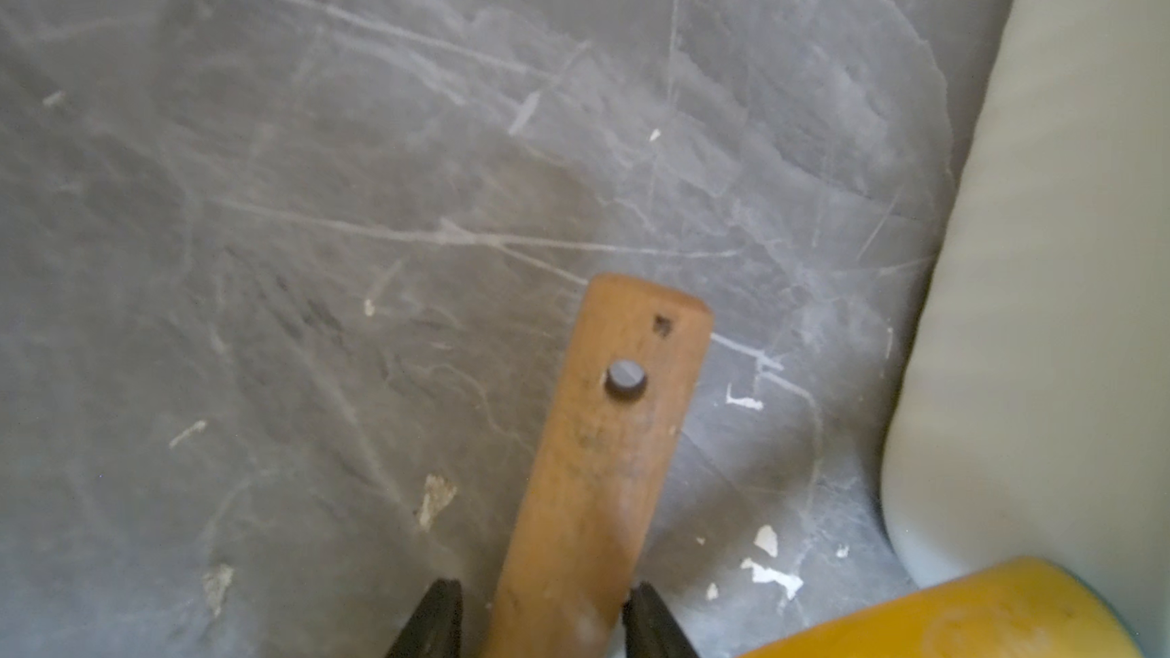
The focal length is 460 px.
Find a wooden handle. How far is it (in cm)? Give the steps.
Position in the image: (610, 435)
Edge pixels: (524, 498), (644, 537)
Apparent span = sqrt((644 - 524)^2 + (537 - 498)^2) = 126 px
Real span ≈ 2.2 cm
Depth = focal length * real span / apparent span = 460 * 2.2 / 126 = 8.0 cm
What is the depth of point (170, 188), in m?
0.083
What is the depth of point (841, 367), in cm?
13.6
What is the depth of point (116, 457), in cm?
8.3
